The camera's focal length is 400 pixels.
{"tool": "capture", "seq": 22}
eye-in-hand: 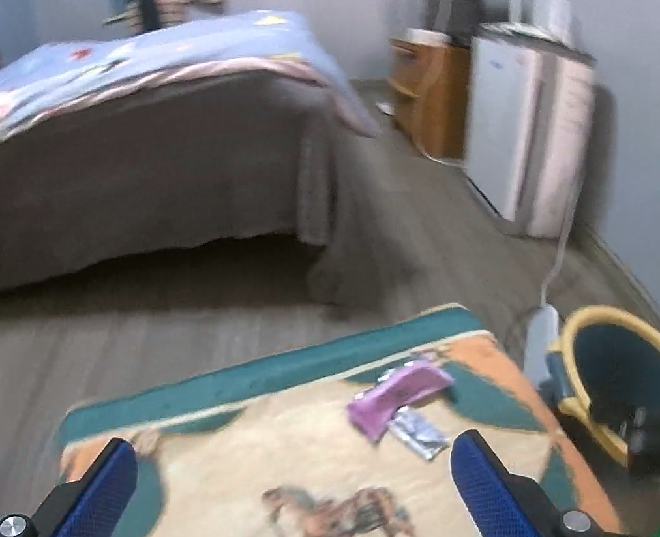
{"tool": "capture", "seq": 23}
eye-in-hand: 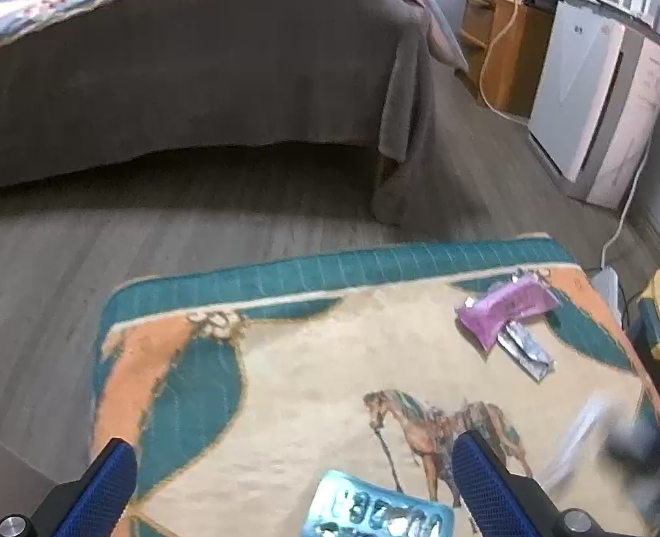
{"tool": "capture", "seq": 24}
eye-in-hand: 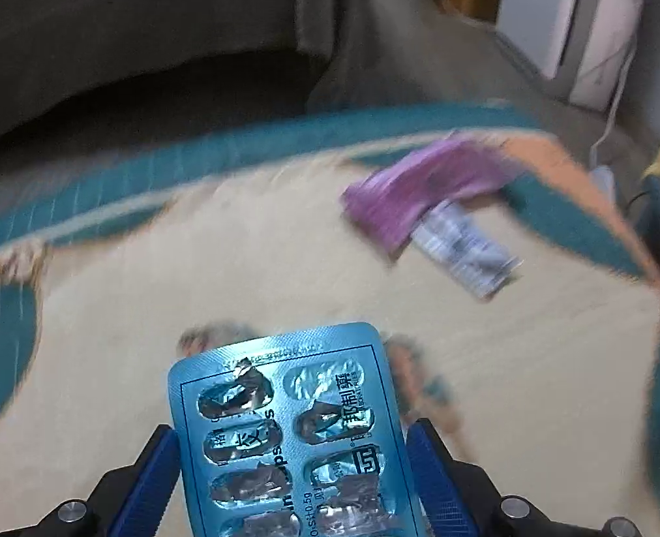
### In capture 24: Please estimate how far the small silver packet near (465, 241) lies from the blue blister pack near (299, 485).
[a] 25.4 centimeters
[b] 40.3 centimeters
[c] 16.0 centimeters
c

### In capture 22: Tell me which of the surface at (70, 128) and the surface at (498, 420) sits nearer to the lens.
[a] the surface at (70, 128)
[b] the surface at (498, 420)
b

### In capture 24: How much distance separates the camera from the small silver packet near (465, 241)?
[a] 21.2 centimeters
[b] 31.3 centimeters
a

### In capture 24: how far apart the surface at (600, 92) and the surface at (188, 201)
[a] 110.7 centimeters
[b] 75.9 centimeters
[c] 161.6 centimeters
a

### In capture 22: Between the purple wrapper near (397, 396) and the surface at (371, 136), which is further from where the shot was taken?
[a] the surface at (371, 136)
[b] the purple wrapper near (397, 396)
a

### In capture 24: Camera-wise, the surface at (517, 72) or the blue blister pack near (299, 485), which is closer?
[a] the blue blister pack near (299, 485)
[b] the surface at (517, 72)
a

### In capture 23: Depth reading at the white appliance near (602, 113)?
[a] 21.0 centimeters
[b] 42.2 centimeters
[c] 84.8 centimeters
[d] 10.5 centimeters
c

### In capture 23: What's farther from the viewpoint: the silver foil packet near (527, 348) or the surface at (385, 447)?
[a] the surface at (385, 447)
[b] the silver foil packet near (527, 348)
b

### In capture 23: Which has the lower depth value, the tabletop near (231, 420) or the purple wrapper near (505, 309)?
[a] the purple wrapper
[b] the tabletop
b

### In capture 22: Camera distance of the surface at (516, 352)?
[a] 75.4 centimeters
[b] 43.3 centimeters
a

